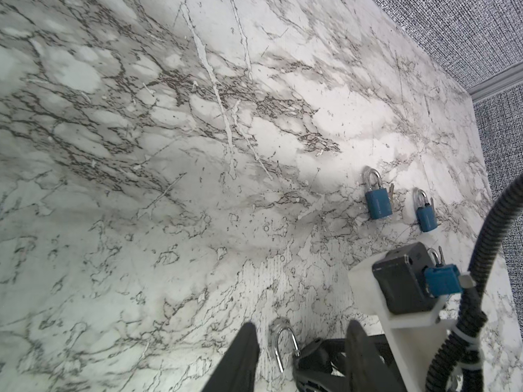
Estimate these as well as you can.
- What forward advance puts the fingertips level with the padlock located at column 377, row 196, in inches?
= 9.1
- Need the left-right offset of the padlock located at column 377, row 196 wrt the fingertips. [inches] Positive means right.
= 4.1
